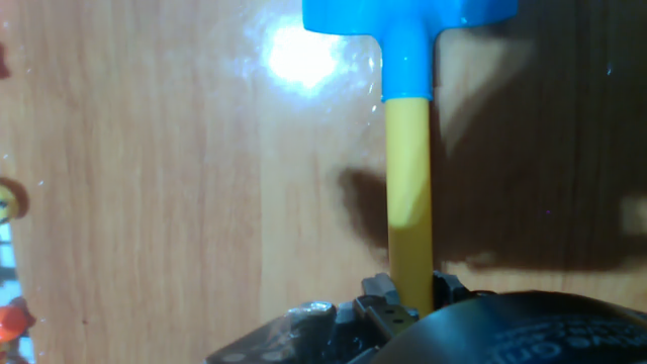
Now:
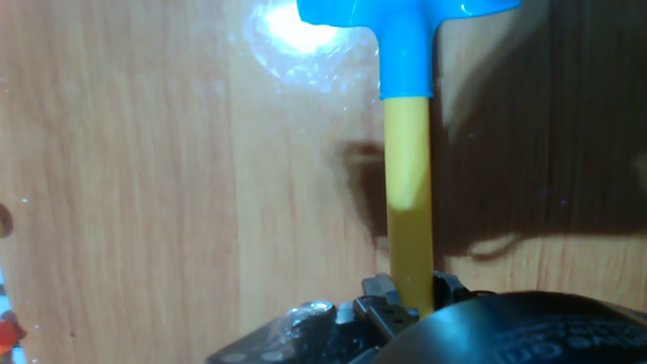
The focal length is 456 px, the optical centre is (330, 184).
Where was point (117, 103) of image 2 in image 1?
[144, 80]
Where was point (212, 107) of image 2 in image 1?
[240, 84]
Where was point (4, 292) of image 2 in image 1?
[15, 277]
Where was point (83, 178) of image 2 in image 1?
[104, 157]
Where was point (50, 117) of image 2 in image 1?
[73, 94]
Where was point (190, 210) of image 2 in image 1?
[213, 191]
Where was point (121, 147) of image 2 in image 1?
[146, 125]
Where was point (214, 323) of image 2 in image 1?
[232, 309]
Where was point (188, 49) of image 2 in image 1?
[218, 24]
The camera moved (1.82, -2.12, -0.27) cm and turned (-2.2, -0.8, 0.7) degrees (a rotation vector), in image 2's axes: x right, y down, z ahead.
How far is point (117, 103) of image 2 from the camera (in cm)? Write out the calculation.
Match in image 1: (144, 80)
Lens distortion: small
Without the rotation = (144, 80) rotated by (2.2, 0.8, -0.7) degrees = (148, 64)
Parallax in y = 64 - 103 = -39 px
Pixels from centre = 64 - 184 = -120 px
Depth = (focal length * move down - pixels from centre * move ahead) / parallax = (456 * (-2.12) - (-120) * (-0.27)) / (-39) = (-966.72 - 32.4) / (-39) = -999.12 / (-39) = 25.6 cm
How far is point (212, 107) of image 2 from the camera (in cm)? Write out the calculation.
Match in image 1: (240, 84)
Lens distortion: small
Without the rotation = (240, 84) rotated by (2.2, 0.8, -0.7) degrees = (244, 67)
Parallax in y = 67 - 107 = -40 px
Pixels from centre = 67 - 184 = -117 px
Depth = (focal length * move down - pixels from centre * move ahead) / parallax = (456 * (-2.12) - (-117) * (-0.27)) / (-40) = (-966.72 - 31.59) / (-40) = -998.31 / (-40) = 25.0 cm
